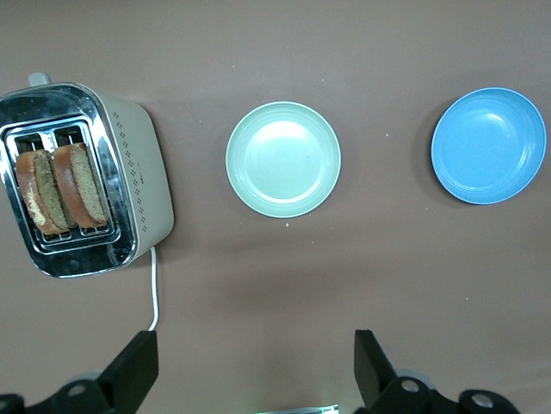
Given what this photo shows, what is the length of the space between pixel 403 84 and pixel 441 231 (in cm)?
27.6

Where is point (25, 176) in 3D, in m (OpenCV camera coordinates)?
(-0.291, -0.039, 0.381)

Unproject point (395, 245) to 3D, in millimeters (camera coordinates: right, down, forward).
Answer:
(220, 65, 626)

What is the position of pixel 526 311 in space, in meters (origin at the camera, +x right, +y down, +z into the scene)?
(0.486, 0.198, 0.647)

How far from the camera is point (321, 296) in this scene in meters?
0.644

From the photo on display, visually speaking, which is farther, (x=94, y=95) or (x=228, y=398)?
(x=228, y=398)

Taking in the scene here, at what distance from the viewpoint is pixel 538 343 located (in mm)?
659

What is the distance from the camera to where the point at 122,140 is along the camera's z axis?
448 millimetres

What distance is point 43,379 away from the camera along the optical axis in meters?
0.680

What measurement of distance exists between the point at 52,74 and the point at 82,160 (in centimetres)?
28.6

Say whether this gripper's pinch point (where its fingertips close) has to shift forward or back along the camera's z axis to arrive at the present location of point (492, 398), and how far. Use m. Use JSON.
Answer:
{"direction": "back", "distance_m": 0.071}

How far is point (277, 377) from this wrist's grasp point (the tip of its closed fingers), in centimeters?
58.2

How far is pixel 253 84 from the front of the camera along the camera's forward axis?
22.74 inches

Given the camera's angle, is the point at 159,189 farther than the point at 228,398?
No

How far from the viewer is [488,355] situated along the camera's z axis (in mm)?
664

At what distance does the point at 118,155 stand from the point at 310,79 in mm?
338

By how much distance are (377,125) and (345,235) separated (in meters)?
0.205

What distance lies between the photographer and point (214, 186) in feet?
1.997

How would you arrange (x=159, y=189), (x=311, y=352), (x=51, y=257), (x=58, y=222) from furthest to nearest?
(x=311, y=352), (x=159, y=189), (x=51, y=257), (x=58, y=222)

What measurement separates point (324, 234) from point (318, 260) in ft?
0.168

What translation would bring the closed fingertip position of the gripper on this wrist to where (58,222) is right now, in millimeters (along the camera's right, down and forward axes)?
(-266, -47, 250)

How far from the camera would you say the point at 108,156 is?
423 millimetres

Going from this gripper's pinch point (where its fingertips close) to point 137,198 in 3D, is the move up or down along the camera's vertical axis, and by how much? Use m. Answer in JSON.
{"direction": "up", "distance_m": 0.079}

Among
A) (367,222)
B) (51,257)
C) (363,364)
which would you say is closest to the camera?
(363,364)

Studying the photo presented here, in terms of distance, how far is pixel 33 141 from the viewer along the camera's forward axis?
0.426m

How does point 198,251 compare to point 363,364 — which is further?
point 198,251

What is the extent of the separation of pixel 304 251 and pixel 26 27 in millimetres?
618
